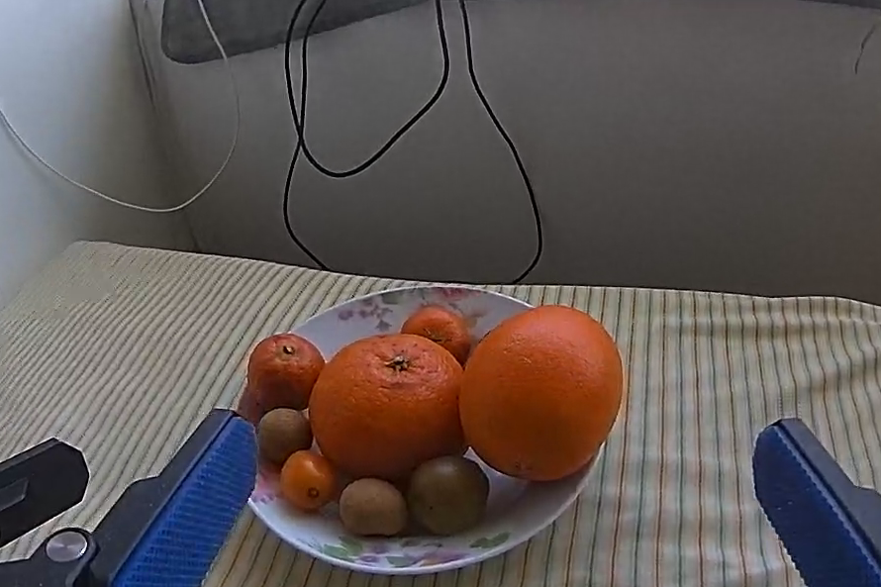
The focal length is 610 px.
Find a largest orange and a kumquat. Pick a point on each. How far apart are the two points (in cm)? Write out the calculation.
Largest orange: pixel (542, 390), depth ≈ 21.2 cm
Kumquat: pixel (310, 479), depth ≈ 22.4 cm
Offset in the image plane ≈ 10.1 cm
Depth offset = 22.4 - 21.2 = 1.2 cm
Distance = √(offset in the image plane² + depth offset²) = √(10.1² + 1.2²) = 10.2 cm
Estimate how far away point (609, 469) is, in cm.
26.6
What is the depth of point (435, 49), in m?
0.499
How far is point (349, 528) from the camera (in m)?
0.217
